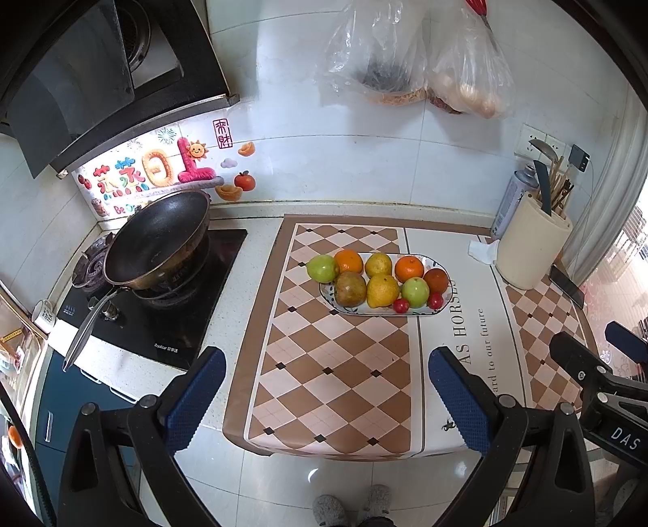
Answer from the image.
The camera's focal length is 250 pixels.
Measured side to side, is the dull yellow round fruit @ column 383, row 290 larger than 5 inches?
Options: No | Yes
No
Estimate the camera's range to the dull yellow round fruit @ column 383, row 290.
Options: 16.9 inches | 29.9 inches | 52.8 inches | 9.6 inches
16.9 inches
